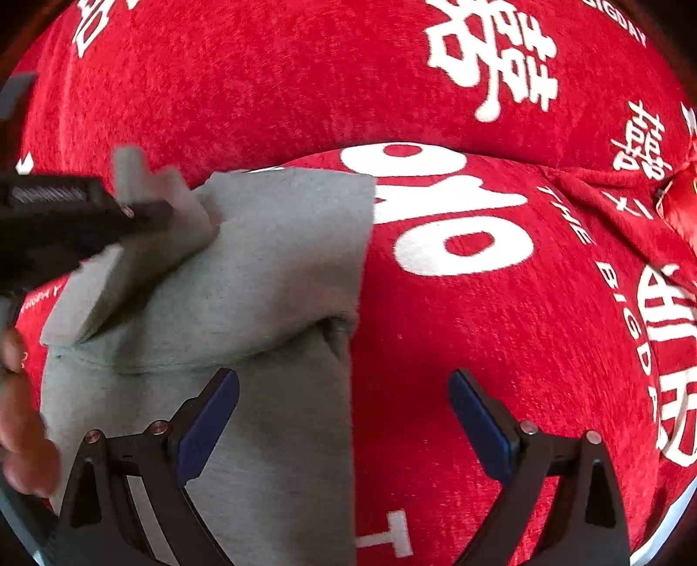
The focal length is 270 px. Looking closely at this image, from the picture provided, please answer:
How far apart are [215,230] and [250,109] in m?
0.126

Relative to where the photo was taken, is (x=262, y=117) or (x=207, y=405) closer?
(x=207, y=405)

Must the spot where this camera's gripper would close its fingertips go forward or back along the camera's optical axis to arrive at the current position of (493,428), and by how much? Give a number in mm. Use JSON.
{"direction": "back", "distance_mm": 58}

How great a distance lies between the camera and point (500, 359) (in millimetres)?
139

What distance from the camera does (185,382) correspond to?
0.147m

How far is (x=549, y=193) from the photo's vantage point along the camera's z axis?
0.228 meters

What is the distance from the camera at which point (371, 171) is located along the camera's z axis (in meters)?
0.241

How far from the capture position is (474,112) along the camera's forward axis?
0.203 meters

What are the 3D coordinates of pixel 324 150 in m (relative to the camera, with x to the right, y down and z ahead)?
(-0.021, -0.156, 0.255)

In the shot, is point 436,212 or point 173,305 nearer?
point 173,305

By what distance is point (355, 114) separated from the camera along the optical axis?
21.7 cm

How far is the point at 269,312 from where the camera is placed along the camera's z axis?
0.146m

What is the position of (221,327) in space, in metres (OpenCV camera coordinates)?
(-0.072, 0.017, 0.147)

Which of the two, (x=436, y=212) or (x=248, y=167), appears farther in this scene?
(x=248, y=167)

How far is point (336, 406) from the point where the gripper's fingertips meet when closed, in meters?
0.018

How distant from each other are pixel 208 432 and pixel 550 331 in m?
0.200

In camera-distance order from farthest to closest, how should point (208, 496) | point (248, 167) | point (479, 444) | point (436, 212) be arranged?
point (248, 167), point (436, 212), point (208, 496), point (479, 444)

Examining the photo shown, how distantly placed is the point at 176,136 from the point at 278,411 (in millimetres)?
284

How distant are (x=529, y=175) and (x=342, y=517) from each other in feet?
1.212

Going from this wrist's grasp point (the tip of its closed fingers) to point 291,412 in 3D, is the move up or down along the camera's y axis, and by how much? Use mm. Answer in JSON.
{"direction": "down", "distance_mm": 23}

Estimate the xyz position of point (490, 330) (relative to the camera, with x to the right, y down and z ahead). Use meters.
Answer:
(0.091, 0.020, 0.150)

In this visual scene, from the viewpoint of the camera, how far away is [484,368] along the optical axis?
0.138 meters

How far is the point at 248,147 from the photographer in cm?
24.1

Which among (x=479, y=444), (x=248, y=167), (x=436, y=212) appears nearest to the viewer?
(x=479, y=444)

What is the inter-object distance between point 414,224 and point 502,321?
0.330 feet

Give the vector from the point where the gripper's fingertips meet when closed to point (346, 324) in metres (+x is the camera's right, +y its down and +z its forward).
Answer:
(0.000, -0.022, 0.014)

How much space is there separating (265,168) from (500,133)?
0.267 meters
